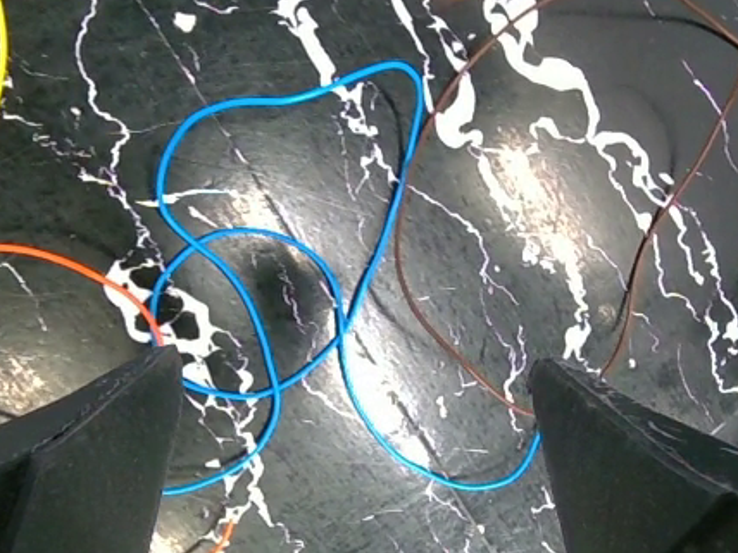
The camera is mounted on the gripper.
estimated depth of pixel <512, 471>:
27.1 cm
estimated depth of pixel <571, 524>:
12.4 cm
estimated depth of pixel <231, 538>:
24.1 cm
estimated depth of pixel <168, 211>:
22.6 cm
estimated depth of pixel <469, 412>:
26.3 cm
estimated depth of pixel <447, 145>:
25.1 cm
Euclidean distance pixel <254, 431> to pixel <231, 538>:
4.0 cm
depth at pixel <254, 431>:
24.0 cm
